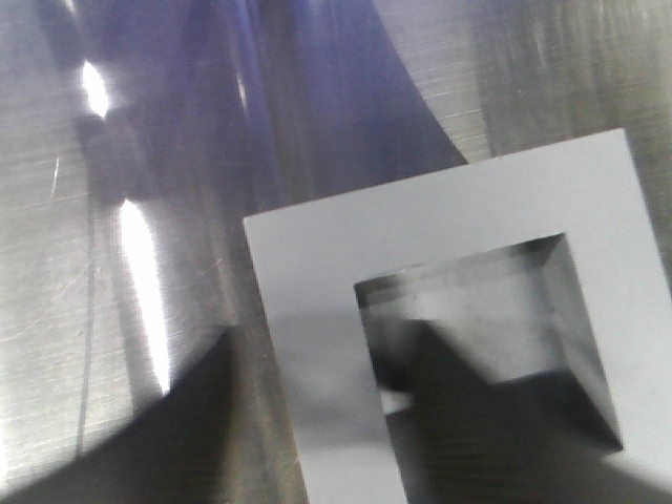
From where the picture was taken, the surface at (411, 76) is about 18.6 cm away.
The surface at (554, 174) and the surface at (587, 118) differ in depth, and the closer of them is the surface at (554, 174).
The camera sees the surface at (357, 486) at a depth of 11.7 cm.
